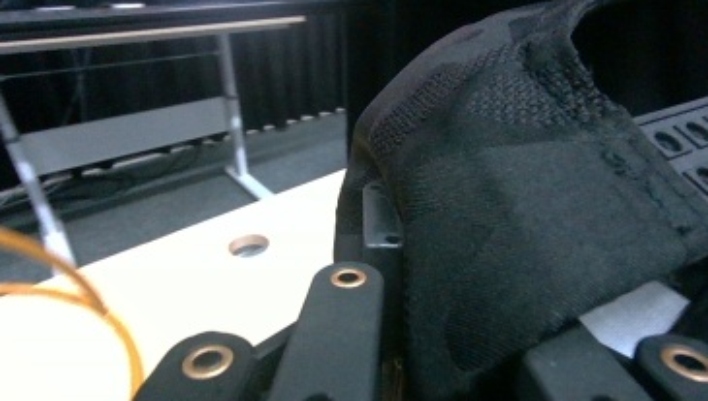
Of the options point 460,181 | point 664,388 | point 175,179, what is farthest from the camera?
point 175,179

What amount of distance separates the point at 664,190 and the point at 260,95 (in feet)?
7.91

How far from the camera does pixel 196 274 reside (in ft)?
1.53

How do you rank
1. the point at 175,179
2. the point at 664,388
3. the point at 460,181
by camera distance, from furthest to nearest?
1. the point at 175,179
2. the point at 460,181
3. the point at 664,388

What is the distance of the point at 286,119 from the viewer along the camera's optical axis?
251.1cm

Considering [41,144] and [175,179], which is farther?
[175,179]

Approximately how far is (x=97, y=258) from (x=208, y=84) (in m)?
0.94

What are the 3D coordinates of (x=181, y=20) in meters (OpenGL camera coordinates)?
(-0.420, 0.440, -1.030)

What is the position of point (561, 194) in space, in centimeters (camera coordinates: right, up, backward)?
(3.5, 0.1, -7.0)

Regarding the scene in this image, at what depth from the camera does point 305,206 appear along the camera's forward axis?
594mm

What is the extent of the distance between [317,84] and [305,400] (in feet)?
8.55

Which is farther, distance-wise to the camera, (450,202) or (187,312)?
(187,312)

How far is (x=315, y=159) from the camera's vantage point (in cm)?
219.6

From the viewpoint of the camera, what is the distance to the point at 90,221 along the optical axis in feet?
5.57

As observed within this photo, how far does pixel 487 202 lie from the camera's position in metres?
0.07

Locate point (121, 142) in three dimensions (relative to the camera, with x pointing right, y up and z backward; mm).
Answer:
(-873, 219, -1597)

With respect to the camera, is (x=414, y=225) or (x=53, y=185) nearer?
(x=414, y=225)

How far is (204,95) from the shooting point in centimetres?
206.0

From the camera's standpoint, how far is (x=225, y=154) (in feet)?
7.48

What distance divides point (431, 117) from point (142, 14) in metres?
1.10

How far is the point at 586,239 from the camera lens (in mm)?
66

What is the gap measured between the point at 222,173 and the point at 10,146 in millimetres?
841

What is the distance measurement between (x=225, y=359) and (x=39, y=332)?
1.449 feet
